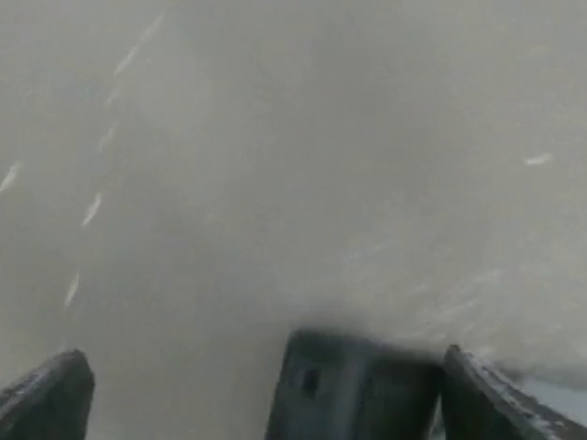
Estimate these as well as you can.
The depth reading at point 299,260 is 23.5 centimeters.
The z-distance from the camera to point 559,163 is 24.2 centimeters.
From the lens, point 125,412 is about 22.6 centimeters away.
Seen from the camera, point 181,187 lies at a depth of 23.6 centimeters.
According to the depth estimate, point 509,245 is 23.8 centimeters from the camera.
